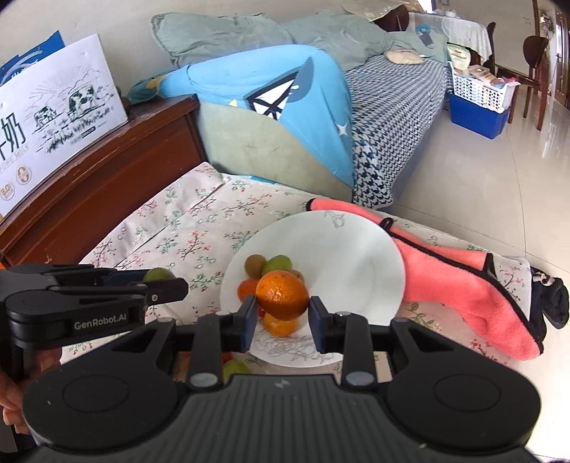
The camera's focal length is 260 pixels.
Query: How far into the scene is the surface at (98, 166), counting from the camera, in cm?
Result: 35 cm from the camera.
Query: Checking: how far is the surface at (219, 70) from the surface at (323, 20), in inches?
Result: Somewhere around 41 in.
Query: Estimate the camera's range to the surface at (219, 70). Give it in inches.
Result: Maybe 15 in.
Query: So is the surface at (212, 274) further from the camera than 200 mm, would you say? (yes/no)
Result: Yes.
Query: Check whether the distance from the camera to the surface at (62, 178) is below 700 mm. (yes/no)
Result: Yes.
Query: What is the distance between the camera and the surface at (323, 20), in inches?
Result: The surface at (323, 20) sits about 38 in away.
